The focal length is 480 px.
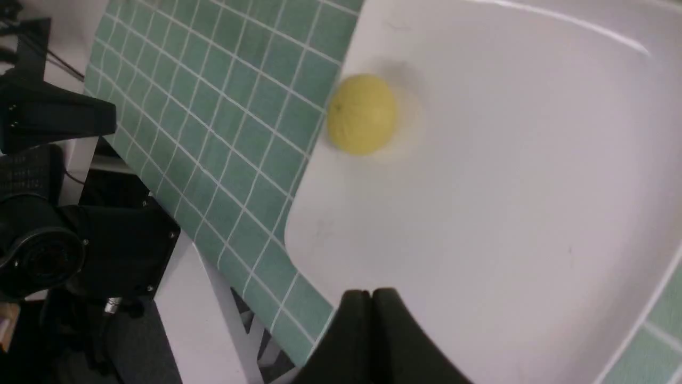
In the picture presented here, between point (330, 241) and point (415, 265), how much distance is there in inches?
3.39

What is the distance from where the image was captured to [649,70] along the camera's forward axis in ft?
0.797

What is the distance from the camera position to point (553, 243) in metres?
0.276

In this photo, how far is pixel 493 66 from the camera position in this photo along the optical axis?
0.307 meters

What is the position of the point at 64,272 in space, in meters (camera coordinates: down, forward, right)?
(0.065, 0.439, -0.259)

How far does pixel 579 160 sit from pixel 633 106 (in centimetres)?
3.7

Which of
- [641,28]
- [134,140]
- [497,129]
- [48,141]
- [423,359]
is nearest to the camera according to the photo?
[423,359]

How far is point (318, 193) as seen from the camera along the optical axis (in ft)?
1.337

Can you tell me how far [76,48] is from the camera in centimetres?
77.4

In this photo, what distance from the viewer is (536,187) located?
28.5 centimetres

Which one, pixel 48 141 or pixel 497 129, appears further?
pixel 48 141

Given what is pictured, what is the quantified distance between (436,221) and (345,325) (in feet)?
0.796

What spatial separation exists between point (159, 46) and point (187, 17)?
68 millimetres

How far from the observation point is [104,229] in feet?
1.622

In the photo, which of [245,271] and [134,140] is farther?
[134,140]

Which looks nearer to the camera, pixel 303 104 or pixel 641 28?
pixel 641 28

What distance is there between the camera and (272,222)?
457 millimetres

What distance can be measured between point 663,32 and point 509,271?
0.486 feet

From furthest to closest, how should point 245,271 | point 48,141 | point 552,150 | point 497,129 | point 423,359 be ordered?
point 245,271, point 48,141, point 497,129, point 552,150, point 423,359

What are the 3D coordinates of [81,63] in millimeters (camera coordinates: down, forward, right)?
(-222, 783, -435)

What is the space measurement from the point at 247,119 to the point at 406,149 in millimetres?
214

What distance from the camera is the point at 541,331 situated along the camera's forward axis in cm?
27.8

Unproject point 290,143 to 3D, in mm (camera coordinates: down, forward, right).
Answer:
(-54, 451, -57)
